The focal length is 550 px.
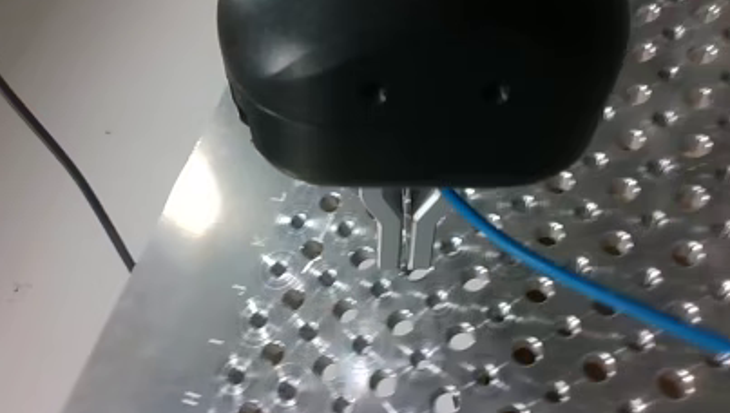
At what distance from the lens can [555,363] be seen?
0.164m

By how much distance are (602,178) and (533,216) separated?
0.087 feet

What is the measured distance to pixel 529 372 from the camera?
16.4 centimetres

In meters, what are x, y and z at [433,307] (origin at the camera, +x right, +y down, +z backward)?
(0.023, 0.034, -0.182)

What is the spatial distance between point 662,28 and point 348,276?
151mm

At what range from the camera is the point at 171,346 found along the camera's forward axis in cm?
20.0

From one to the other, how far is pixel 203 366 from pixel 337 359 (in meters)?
0.049

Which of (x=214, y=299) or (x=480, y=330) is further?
(x=214, y=299)

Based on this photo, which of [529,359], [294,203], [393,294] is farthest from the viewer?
[294,203]

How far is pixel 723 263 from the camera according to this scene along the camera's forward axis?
0.542 ft

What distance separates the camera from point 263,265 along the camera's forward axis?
0.679 ft

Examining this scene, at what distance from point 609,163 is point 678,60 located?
0.166 feet

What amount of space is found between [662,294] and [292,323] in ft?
0.390

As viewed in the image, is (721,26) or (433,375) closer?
(433,375)

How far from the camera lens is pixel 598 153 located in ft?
0.636

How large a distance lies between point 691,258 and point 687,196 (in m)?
0.022

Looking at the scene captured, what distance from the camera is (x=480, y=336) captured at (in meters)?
0.173

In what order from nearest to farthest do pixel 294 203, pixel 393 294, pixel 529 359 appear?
pixel 529 359 → pixel 393 294 → pixel 294 203

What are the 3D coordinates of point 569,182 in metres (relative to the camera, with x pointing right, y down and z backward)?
(0.071, -0.008, -0.191)

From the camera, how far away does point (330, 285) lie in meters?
0.195

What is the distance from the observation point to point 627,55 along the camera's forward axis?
8.29 inches

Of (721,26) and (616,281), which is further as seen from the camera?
(721,26)

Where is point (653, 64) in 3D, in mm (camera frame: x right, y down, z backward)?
(106, -52, -206)
